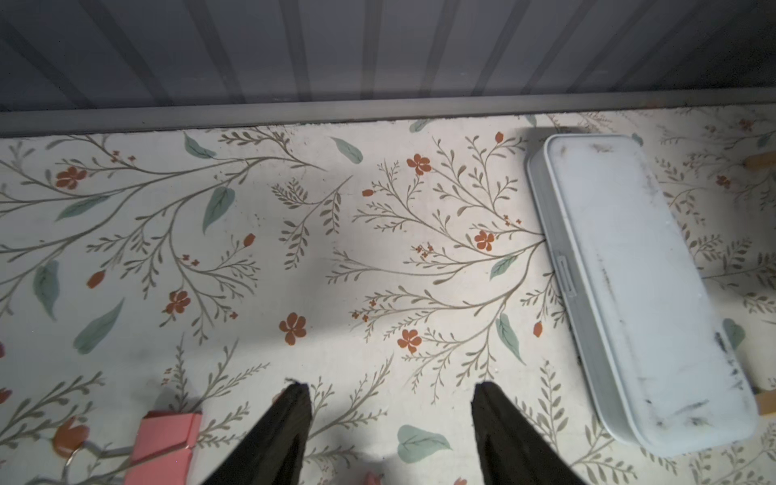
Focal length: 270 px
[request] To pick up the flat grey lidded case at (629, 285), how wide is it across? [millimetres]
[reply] Just about 91 millimetres.
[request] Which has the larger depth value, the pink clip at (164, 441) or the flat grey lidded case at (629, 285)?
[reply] Looks like the flat grey lidded case.
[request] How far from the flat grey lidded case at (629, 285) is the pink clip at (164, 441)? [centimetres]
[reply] Best guess: 27.6 centimetres.
